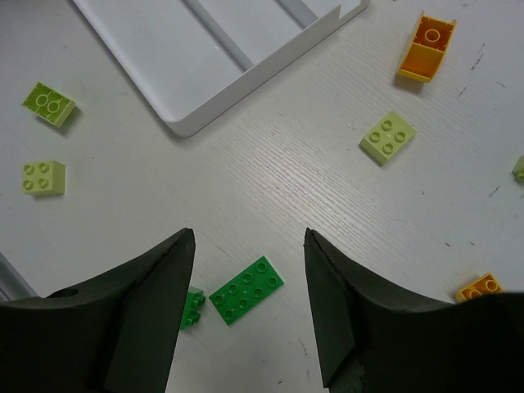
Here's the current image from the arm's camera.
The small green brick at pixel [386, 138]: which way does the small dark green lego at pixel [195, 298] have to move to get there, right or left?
Right
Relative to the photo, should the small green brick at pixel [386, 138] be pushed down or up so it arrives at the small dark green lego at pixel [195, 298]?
Down
